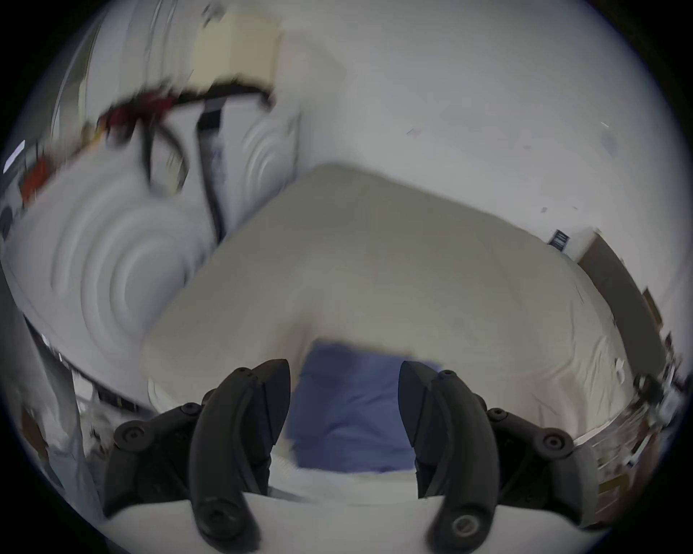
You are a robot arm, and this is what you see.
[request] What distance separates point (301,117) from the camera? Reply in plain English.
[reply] It's 89.2 centimeters away.
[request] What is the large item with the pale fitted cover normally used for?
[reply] Sleeping or lying on
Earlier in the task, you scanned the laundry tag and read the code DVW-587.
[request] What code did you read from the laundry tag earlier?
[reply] The code I read from the laundry tag was DVW-587.
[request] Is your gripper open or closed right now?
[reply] My gripper is open, with a wide gap between its two fingers.
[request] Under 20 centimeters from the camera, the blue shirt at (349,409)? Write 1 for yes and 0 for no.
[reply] 0
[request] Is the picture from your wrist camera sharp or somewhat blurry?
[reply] The picture is somewhat blurry, with soft edges on many objects.
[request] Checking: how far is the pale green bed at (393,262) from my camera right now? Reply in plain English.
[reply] 56.4 centimeters, roughly.
